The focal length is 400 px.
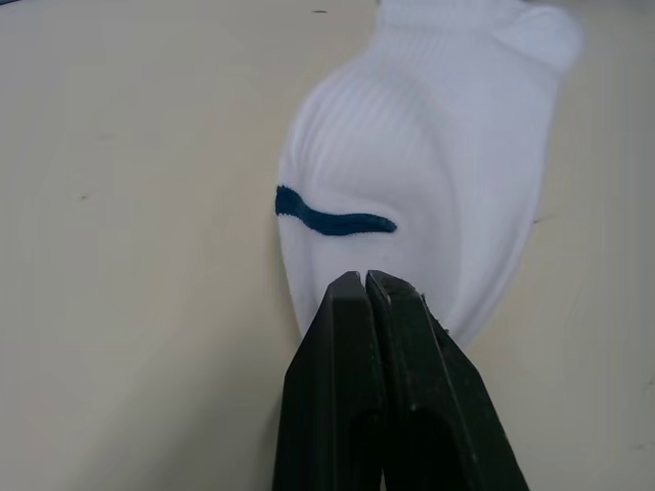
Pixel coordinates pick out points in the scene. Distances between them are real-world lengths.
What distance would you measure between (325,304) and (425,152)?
72 millimetres

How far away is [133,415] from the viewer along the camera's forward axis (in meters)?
0.086

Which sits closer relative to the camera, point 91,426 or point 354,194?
point 91,426

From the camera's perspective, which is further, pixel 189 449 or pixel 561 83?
pixel 561 83

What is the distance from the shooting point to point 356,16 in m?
0.193

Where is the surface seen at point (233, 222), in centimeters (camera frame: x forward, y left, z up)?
(11.3, 2.6, 0.6)

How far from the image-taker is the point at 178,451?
0.268 ft

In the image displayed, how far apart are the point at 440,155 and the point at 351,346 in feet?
0.280

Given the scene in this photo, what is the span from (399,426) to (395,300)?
2.3 cm

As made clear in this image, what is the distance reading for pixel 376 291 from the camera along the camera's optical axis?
82mm

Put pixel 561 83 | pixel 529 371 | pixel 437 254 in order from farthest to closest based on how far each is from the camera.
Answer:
pixel 561 83, pixel 437 254, pixel 529 371

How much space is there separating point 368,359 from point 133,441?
2.18 inches

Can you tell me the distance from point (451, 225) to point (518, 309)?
3.0 cm

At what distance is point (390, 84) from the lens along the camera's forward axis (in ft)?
0.492

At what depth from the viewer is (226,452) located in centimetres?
8.1

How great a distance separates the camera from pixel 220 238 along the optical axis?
0.111 metres

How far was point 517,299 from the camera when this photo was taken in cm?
10.2

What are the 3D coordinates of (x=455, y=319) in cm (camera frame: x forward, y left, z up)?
(10.3, -3.3, -1.9)

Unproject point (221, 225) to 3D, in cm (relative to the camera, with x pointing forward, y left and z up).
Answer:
(11.3, 2.9, 0.5)

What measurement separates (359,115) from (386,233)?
0.152ft

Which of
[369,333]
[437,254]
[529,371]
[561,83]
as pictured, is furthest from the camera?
[561,83]

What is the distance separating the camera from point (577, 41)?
0.593 ft

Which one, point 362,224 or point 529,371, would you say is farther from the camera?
point 362,224
